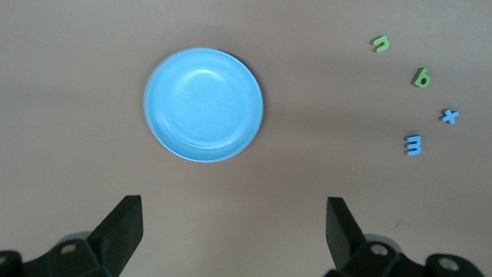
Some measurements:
Measured from the fingertips, the blue plate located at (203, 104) is 40 cm away.
